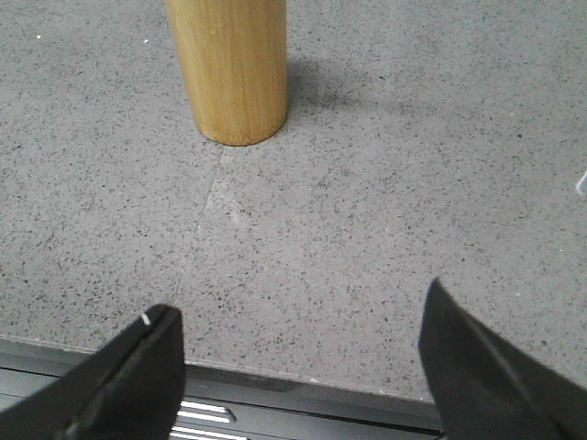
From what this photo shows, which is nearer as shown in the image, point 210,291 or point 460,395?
point 460,395

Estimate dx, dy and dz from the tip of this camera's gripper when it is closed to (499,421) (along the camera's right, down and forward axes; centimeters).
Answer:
(3.2, 0.3, -4.1)

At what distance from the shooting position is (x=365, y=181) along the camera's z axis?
347mm

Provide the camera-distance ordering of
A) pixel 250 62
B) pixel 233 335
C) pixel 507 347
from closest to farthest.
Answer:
pixel 507 347 < pixel 233 335 < pixel 250 62

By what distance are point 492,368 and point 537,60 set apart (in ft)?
1.405

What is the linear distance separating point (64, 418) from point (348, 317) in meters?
0.233

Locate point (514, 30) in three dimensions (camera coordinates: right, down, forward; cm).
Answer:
(22.0, -17.6, 45.0)

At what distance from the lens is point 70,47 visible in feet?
1.457

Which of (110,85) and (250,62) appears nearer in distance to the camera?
(250,62)

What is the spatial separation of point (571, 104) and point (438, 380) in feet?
1.234

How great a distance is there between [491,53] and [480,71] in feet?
0.100

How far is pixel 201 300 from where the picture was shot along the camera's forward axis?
29.5 cm

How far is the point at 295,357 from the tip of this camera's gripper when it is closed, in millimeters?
167

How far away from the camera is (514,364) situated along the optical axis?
0.080m

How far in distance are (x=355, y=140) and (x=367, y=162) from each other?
0.081ft

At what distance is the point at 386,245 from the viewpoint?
315 mm

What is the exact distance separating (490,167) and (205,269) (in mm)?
229

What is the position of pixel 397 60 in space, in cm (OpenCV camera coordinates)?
(10.1, -14.0, 42.7)

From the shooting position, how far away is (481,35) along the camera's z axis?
446 mm

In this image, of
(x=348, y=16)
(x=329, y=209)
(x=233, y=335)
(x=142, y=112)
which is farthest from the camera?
(x=348, y=16)

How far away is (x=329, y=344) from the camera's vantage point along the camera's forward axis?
0.277 meters

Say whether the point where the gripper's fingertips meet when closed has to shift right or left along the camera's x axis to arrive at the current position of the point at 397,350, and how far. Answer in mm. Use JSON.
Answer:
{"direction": "right", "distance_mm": 62}

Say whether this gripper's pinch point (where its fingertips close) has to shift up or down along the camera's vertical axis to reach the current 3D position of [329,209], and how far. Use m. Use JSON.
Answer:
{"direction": "up", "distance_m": 0.032}

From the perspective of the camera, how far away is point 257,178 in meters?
0.350

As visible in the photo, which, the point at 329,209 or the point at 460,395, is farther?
the point at 329,209

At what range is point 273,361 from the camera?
0.892ft

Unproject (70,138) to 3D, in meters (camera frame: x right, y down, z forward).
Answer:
(-0.182, -0.058, 0.376)
